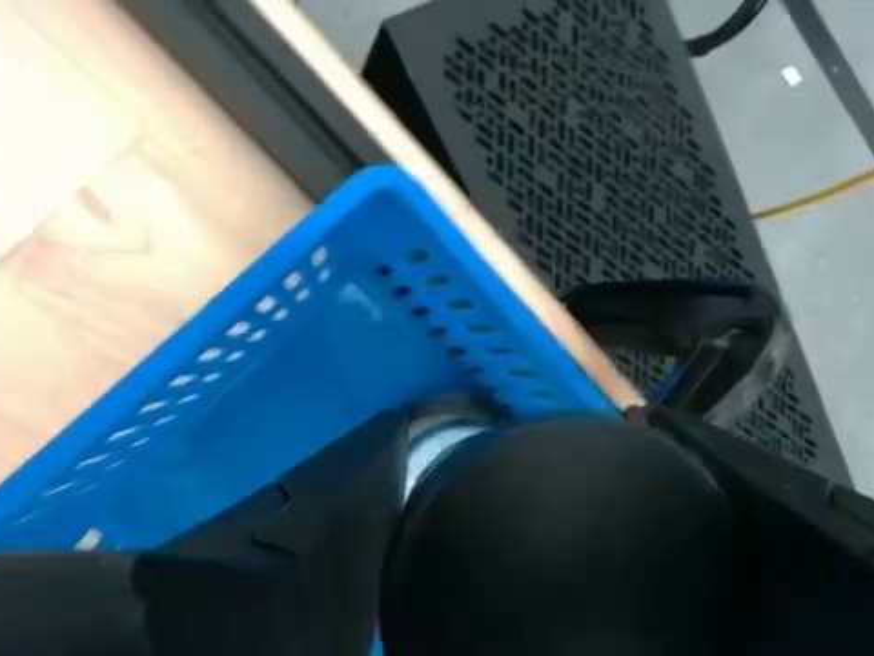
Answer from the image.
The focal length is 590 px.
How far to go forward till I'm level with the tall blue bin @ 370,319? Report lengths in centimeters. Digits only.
5.6

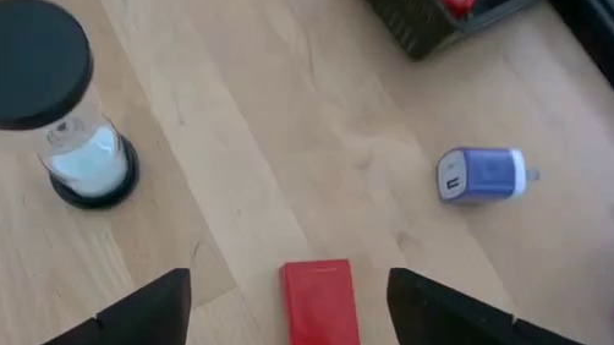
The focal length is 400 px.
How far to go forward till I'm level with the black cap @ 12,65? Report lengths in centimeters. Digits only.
3.2

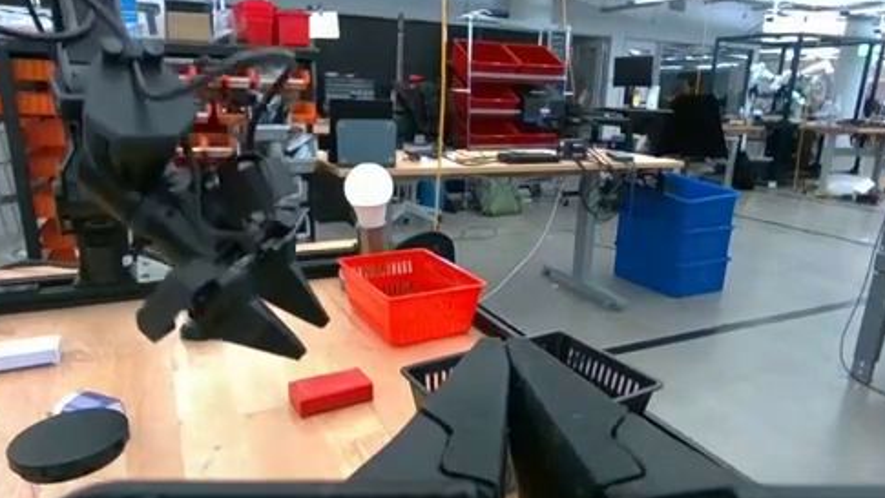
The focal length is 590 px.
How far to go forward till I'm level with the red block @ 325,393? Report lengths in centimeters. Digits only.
30.6

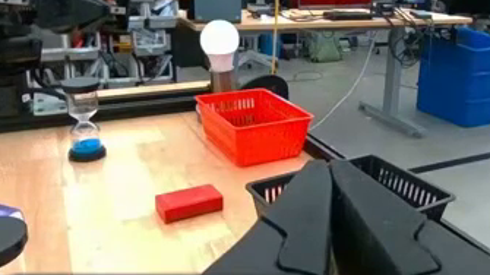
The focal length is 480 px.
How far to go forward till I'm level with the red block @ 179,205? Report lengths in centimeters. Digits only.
30.3

